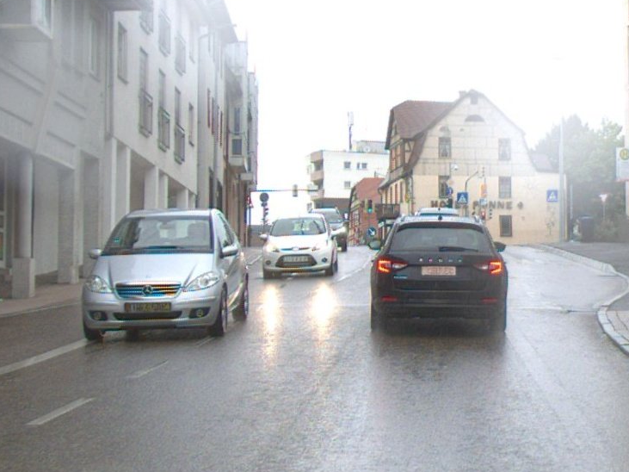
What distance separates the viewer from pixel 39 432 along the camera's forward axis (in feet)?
33.3

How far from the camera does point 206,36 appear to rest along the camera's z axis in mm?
50160

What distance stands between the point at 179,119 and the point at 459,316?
29.2m

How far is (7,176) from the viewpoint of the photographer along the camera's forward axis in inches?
1297

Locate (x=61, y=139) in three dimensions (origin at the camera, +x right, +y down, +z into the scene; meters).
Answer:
(-5.18, -1.92, 29.72)

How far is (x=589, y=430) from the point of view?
9784mm

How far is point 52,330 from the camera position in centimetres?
1974

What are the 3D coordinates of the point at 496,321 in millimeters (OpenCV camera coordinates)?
(2209, 1001, 16853)

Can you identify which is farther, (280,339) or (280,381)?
(280,339)

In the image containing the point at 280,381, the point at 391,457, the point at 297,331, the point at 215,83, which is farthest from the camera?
the point at 215,83

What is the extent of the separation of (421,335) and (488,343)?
83cm

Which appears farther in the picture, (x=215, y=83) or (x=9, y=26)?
(x=215, y=83)

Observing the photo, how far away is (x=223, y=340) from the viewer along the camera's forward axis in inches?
684

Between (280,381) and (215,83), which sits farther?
(215,83)

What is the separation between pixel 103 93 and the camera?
110 ft

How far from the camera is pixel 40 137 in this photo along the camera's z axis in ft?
91.0

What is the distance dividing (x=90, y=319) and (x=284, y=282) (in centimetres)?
1255

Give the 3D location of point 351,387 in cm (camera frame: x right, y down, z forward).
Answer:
(33, 125, 1219)

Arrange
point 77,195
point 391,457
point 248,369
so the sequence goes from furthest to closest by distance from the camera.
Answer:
point 77,195 > point 248,369 > point 391,457

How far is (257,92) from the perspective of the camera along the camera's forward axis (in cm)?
7881

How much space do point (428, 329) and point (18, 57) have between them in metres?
11.0

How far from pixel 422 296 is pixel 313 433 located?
23.8 ft

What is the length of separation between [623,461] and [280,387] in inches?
173
